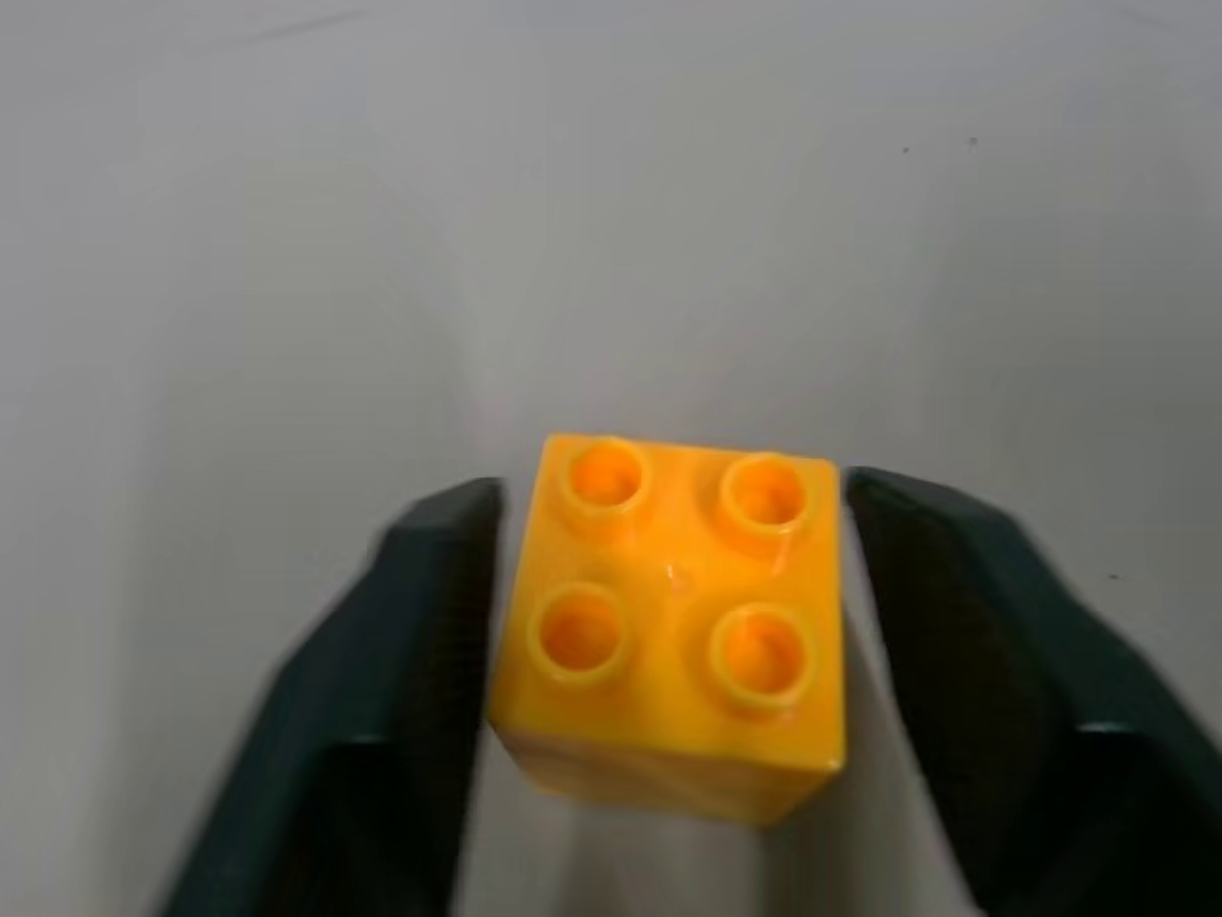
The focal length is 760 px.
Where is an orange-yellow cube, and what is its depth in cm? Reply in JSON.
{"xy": [669, 677], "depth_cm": 7.7}
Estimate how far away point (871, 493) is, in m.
0.096
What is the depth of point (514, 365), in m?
0.144
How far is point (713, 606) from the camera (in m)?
0.081
